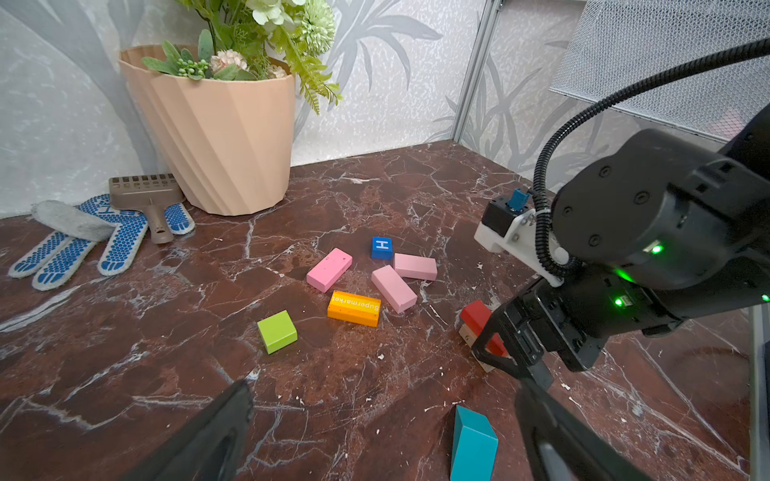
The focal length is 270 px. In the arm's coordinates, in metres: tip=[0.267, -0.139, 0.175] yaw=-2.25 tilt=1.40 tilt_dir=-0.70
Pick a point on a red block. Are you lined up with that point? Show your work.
Red block: pixel (477, 313)
Where the gripper would land if it went straight down: below the image
Error right in the image ≈ 0.129 m
Error up in the image ≈ 0.154 m
Image right, in the arm's axes = (cos(yaw), sin(yaw)) = (cos(-2.25), sin(-2.25)) = (-0.628, -0.778)
Image up, in the arm's axes = (-sin(yaw), cos(yaw)) = (0.778, -0.628)
Move = error right * image right + error up * image up = 0.129 * (-0.628, -0.778) + 0.154 * (0.778, -0.628) = (0.039, -0.197) m
New position = tip + move = (0.267, -0.139) + (0.039, -0.197) = (0.306, -0.336) m
Length of the move = sqrt(0.039^2 + (-0.197)^2) = 0.201 m
Lined up (within 0.02 m)? 0.201 >= 0.02, so no
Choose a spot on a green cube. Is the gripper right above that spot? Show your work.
Green cube: pixel (276, 328)
Where the gripper would land if it went straight down: below the image
Error right in the image ≈ -0.088 m
Error up in the image ≈ 0.127 m
Image right, in the arm's axes = (cos(yaw), sin(yaw)) = (cos(-2.25), sin(-2.25)) = (-0.628, -0.778)
Image up, in the arm's axes = (-sin(yaw), cos(yaw)) = (0.778, -0.628)
Move = error right * image right + error up * image up = -0.088 * (-0.628, -0.778) + 0.127 * (0.778, -0.628) = (0.154, -0.011) m
New position = tip + move = (0.267, -0.139) + (0.154, -0.011) = (0.421, -0.150) m
Length of the move = sqrt(0.154^2 + (-0.011)^2) = 0.154 m
Lined up (within 0.02 m)? 0.154 >= 0.02, so no
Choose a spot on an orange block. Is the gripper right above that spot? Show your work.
Orange block: pixel (351, 308)
Where the gripper would land if it went straight down: below the image
Error right in the image ≈ -0.014 m
Error up in the image ≈ 0.158 m
Image right, in the arm's axes = (cos(yaw), sin(yaw)) = (cos(-2.25), sin(-2.25)) = (-0.628, -0.778)
Image up, in the arm's axes = (-sin(yaw), cos(yaw)) = (0.778, -0.628)
Move = error right * image right + error up * image up = -0.014 * (-0.628, -0.778) + 0.158 * (0.778, -0.628) = (0.132, -0.088) m
New position = tip + move = (0.267, -0.139) + (0.132, -0.088) = (0.399, -0.227) m
Length of the move = sqrt(0.132^2 + (-0.088)^2) = 0.159 m
Lined up (within 0.02 m)? 0.159 >= 0.02, so no
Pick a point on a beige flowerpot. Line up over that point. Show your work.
Beige flowerpot: pixel (223, 126)
Where the gripper would land if it went straight down: below the image
Error right in the image ≈ -0.187 m
Error up in the image ≈ 0.290 m
Image right, in the arm's axes = (cos(yaw), sin(yaw)) = (cos(-2.25), sin(-2.25)) = (-0.628, -0.778)
Image up, in the arm's axes = (-sin(yaw), cos(yaw)) = (0.778, -0.628)
Move = error right * image right + error up * image up = -0.187 * (-0.628, -0.778) + 0.290 * (0.778, -0.628) = (0.343, -0.037) m
New position = tip + move = (0.267, -0.139) + (0.343, -0.037) = (0.610, -0.176) m
Length of the move = sqrt(0.343^2 + (-0.037)^2) = 0.345 m
Lined up to begin with (within 0.02 m)? 0.345 >= 0.02, so no
